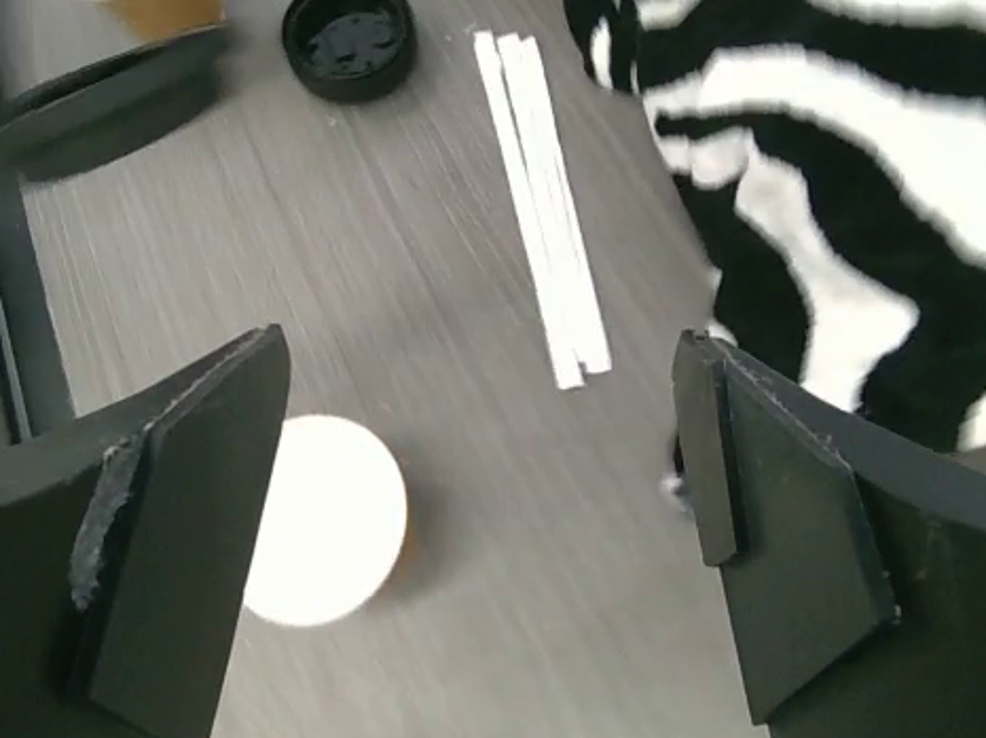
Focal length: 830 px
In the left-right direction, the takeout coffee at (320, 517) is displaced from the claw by 7.6 centimetres left.
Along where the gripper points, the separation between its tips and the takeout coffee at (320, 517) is 6.7 centimetres.
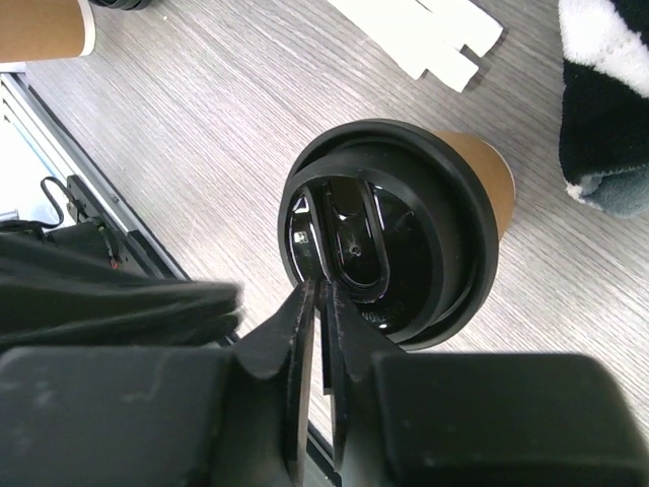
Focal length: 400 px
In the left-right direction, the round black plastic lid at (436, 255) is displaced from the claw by 3.5 centimetres right.
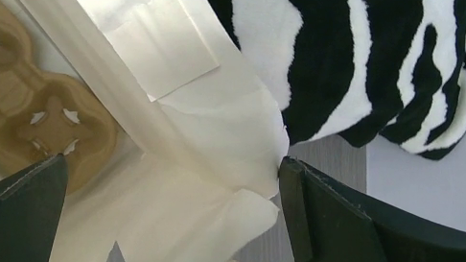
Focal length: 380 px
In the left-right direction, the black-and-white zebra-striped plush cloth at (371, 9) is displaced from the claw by 15.5 centimetres right.
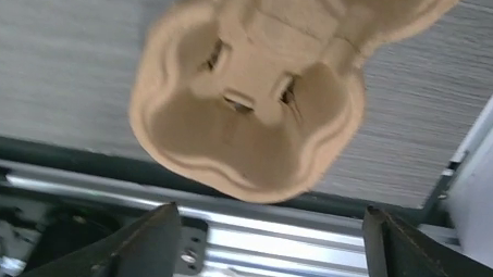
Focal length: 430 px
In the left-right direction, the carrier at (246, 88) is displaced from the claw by 1.8 centimetres left.
